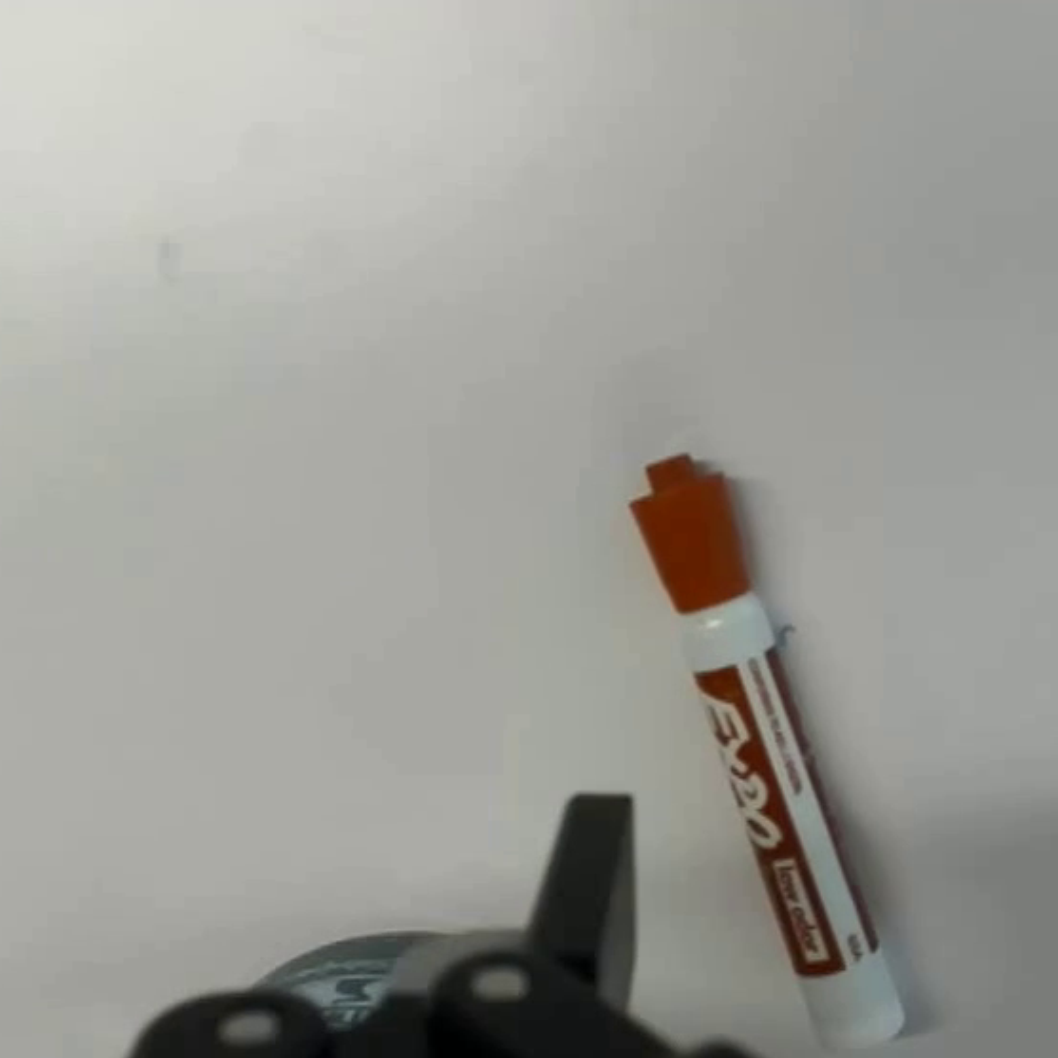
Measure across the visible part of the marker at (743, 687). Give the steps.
Physical size ≈ 12.1 cm
Edge pixels: (667, 461), (863, 1044)
Size in pixels = √((863 - 667)² + (1044 - 461)²) = 615 px
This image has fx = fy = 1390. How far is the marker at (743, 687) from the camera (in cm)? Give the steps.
Depth = focal length · physical size / size in pixels = 1390 · 12.1 / 615 = 27.3 cm
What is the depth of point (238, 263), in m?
0.26
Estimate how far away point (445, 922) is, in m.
0.29
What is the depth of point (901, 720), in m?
0.28
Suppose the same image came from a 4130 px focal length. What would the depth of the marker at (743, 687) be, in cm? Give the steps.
Depth = focal length · physical size / size in pixels = 4130 · 12.1 / 615 = 81.3 cm
